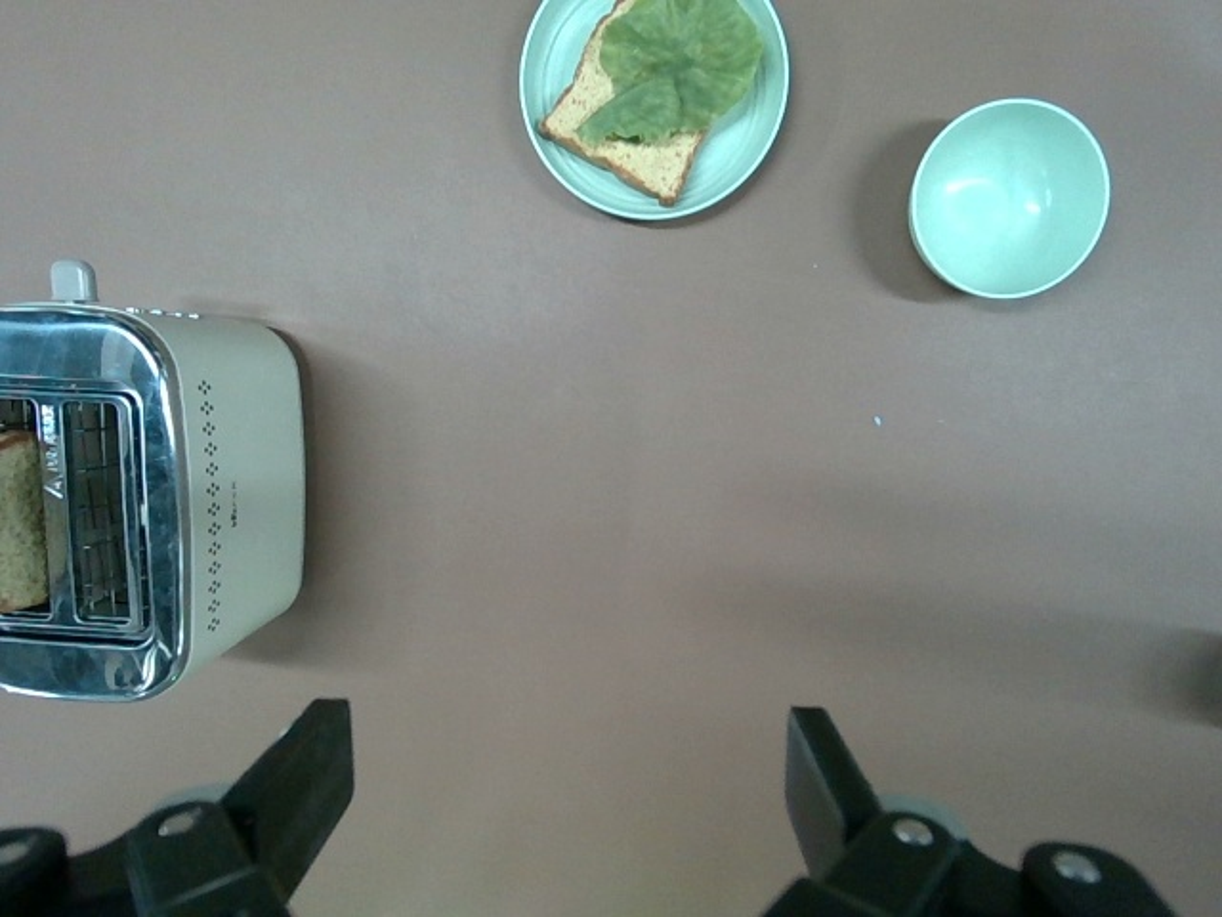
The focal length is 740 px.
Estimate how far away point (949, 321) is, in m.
0.578
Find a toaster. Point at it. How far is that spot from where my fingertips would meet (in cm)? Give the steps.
Where the fingertips would meet: at (570, 746), depth ≈ 16.4 cm
Toaster: at (159, 419), depth ≈ 44.4 cm
Forward = object depth − fingertip depth = 44.4 − 16.4 = 28.0 cm
Right of the fingertips ≈ -26.6 cm
Down from the fingertips ≈ -9.1 cm
Straight-line distance = √(forward² + right² + down²) = √(28.0² + (-26.6)² + (-9.1)²) = 39.7 cm
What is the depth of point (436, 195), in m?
0.587
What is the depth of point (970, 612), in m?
0.609
